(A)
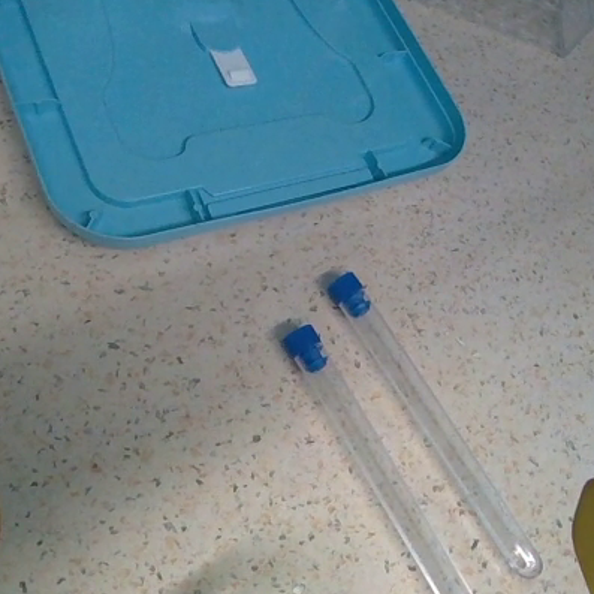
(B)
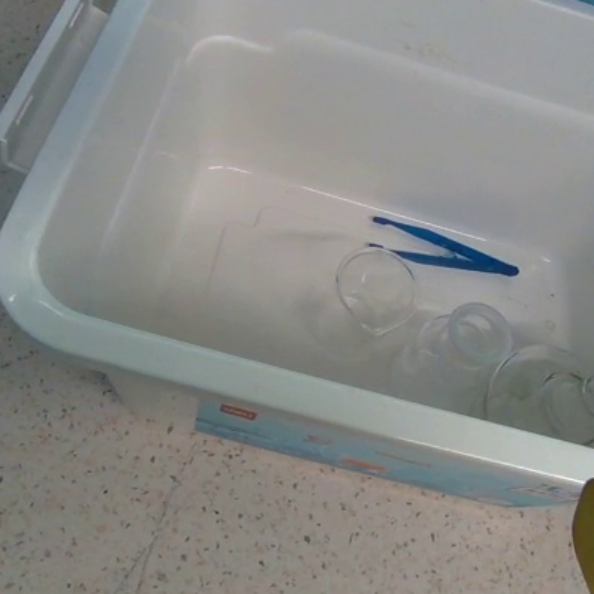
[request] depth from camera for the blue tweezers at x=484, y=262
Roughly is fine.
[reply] About 0.41 m.
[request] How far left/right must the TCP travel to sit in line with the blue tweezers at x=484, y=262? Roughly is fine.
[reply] 0.14 m right.
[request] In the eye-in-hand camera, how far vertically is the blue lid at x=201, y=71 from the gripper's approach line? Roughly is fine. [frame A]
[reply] 0.04 m up.
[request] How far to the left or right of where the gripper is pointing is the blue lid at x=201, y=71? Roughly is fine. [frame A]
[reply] 0.05 m left.
